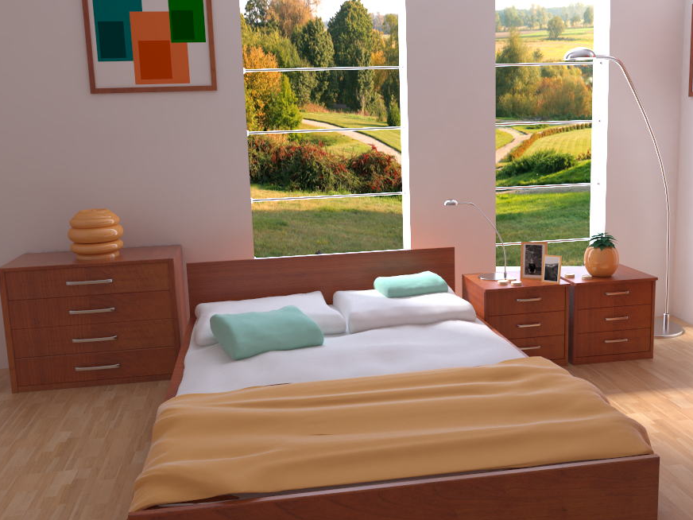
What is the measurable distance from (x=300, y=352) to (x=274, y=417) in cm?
68

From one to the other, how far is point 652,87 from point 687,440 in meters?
2.25

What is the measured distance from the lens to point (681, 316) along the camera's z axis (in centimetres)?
427

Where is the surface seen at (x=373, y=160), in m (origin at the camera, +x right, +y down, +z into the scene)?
(0.23, -0.86, 6.02)

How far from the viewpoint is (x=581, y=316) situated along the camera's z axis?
3515 millimetres

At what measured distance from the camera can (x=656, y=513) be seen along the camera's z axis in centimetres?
199

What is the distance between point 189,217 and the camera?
151 inches

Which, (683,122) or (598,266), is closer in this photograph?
(598,266)

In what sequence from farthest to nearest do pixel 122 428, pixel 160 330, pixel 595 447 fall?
1. pixel 160 330
2. pixel 122 428
3. pixel 595 447

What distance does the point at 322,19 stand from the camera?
18.9 ft

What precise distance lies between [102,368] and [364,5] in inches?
147

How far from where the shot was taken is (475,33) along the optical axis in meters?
3.88

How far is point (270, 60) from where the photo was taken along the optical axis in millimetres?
5748

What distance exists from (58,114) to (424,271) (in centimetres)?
209

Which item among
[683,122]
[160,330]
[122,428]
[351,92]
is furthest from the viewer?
[351,92]

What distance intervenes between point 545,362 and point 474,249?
154 cm

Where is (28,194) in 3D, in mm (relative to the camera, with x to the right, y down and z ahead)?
(-1666, -344, 3711)

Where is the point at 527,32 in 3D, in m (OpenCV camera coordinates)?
(1.50, -1.89, 5.77)

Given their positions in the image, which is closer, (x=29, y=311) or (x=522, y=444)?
(x=522, y=444)

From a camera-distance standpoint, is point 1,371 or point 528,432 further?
point 1,371

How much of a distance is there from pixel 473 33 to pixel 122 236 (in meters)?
2.22

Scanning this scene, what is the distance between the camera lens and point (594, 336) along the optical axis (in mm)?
3546

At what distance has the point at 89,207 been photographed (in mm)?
3766
